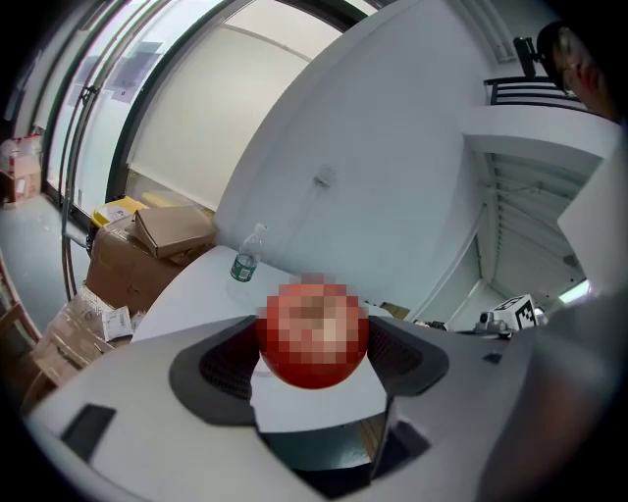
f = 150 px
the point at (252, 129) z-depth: 67.6 cm.
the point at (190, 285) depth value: 32.8 cm.
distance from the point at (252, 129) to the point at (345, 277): 106.8 cm.
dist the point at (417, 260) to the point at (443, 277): 84.1 cm.
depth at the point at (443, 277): 148.3 cm.
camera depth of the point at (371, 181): 71.9 cm.
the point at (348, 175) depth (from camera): 67.7 cm.
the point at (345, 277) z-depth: 93.5 cm.
